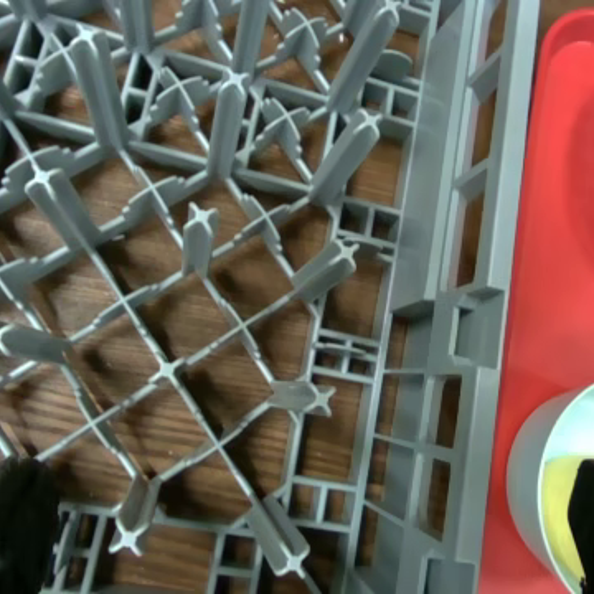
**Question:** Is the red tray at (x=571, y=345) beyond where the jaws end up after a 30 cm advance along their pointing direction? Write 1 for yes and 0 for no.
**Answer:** 0

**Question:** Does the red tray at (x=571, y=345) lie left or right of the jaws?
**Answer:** right

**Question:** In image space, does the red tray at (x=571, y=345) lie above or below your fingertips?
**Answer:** above

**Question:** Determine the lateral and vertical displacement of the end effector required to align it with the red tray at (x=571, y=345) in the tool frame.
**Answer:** 15.0 cm to the right, then 9.0 cm down

